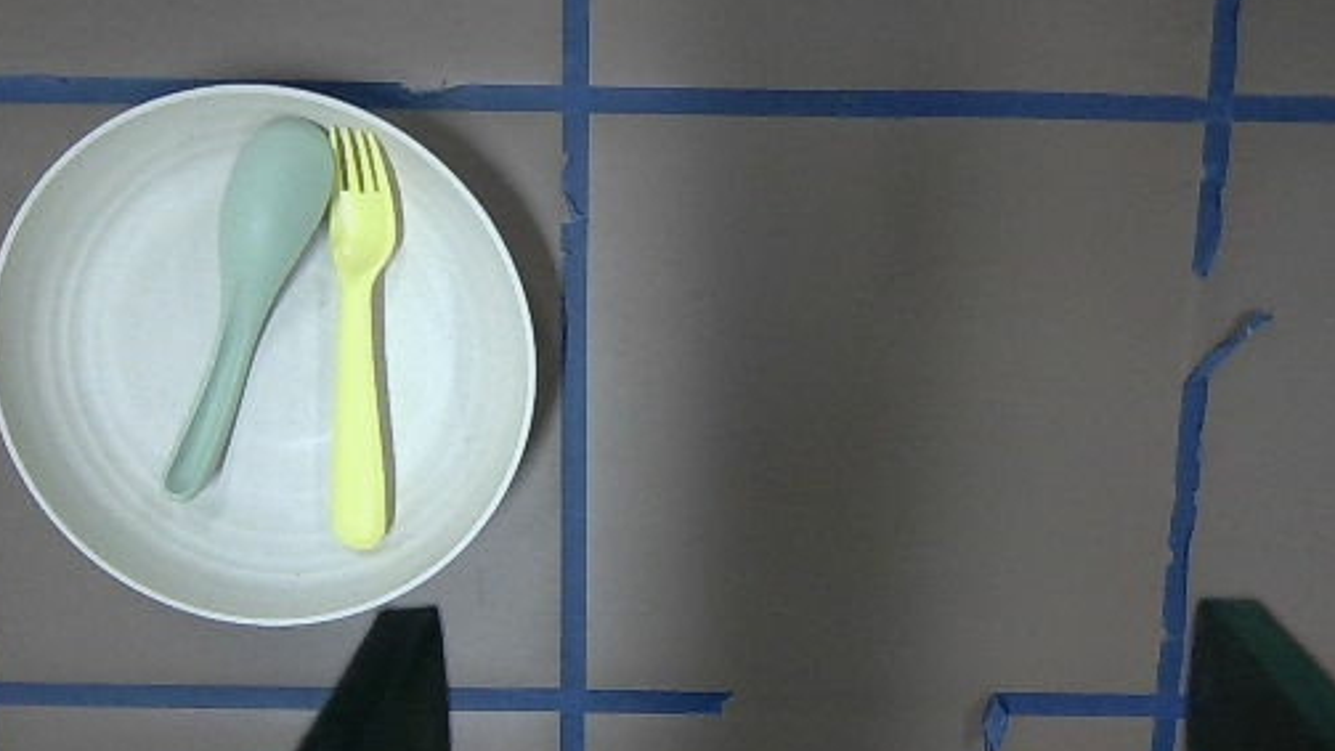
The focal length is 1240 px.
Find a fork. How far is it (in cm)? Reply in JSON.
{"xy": [364, 205], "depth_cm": 45.1}
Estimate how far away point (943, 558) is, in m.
0.49
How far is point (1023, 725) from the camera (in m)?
0.50
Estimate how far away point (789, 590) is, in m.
0.49
